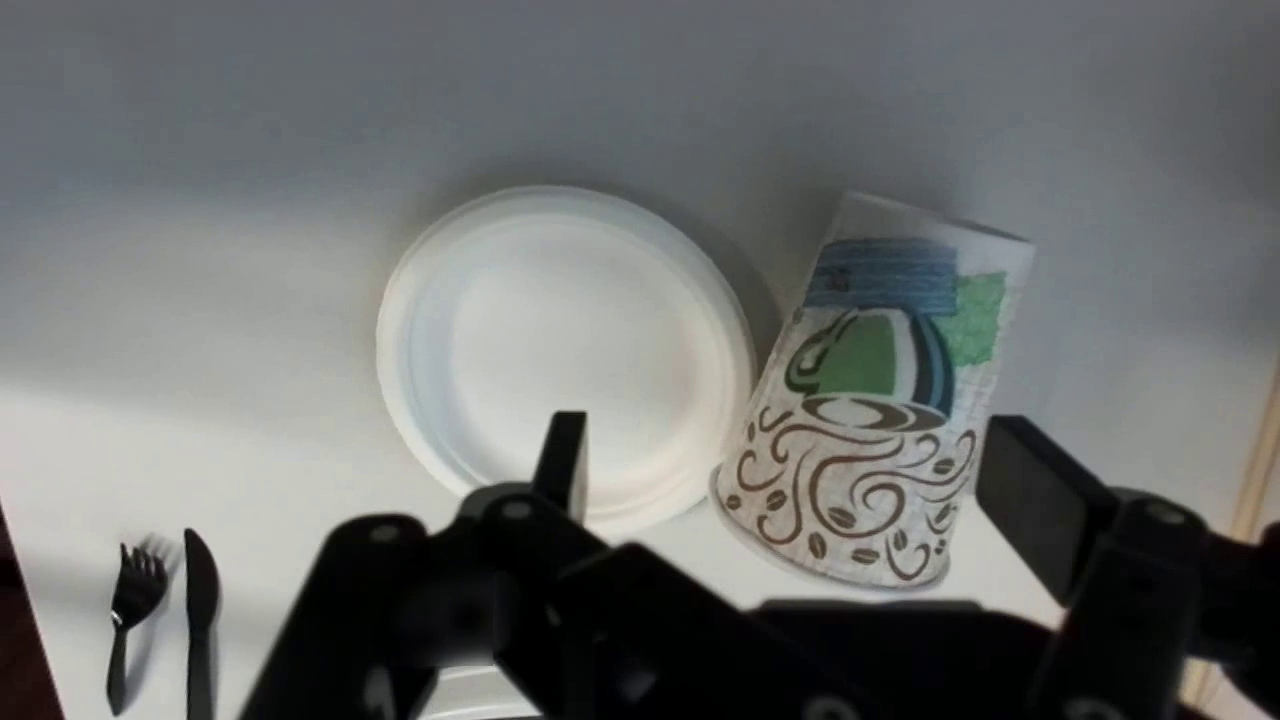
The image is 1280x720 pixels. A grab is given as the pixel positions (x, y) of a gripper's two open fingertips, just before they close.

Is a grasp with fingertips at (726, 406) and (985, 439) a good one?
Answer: Yes

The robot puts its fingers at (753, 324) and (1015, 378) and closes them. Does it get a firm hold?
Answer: Yes

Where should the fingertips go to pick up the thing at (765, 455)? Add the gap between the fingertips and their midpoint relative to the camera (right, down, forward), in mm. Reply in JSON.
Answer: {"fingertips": [[741, 354], [1005, 406]], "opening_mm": 86, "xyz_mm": [74, 6, 238]}

